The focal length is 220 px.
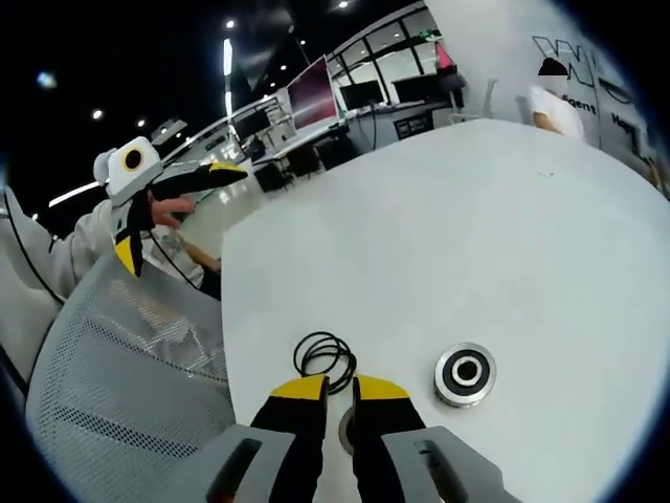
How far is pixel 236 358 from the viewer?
201 millimetres

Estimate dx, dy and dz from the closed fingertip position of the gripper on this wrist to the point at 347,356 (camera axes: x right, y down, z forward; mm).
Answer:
(3, 11, 42)

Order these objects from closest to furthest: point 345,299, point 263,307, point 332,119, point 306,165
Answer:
point 345,299 < point 263,307 < point 332,119 < point 306,165

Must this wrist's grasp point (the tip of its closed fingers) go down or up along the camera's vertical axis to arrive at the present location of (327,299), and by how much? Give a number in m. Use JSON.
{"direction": "up", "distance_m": 0.029}

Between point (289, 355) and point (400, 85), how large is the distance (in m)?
3.426

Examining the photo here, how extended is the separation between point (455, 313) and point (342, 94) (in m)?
2.547

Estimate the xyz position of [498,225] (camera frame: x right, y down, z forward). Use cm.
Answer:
(19.0, -4.8, 20.8)

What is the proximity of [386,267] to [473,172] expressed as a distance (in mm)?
275

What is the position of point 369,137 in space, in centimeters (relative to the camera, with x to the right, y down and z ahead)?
(30.7, -126.4, 190.0)

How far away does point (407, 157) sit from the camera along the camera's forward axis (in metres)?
0.466

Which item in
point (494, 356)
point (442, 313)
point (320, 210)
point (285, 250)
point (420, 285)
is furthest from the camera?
point (320, 210)

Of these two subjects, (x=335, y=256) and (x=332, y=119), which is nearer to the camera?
(x=335, y=256)

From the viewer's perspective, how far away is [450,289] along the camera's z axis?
17.7 cm

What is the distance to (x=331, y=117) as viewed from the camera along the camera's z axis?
1.854 ft

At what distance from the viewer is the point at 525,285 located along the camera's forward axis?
145 mm

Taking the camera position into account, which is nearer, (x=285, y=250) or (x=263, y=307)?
(x=263, y=307)

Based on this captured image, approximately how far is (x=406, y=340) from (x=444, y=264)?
0.289 ft

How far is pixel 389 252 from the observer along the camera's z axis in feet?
0.794

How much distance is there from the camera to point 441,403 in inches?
4.49

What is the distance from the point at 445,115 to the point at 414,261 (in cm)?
222.0

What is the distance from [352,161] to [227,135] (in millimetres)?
4593

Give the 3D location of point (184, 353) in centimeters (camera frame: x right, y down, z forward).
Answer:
(-19.0, 10.8, 21.2)

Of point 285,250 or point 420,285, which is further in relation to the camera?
point 285,250

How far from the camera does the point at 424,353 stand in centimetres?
14.6

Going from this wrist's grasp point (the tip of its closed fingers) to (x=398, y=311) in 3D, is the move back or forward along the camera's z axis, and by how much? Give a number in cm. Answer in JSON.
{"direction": "forward", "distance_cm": 5.7}

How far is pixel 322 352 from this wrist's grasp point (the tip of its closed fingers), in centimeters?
5.6

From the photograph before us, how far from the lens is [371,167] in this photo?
0.487 metres
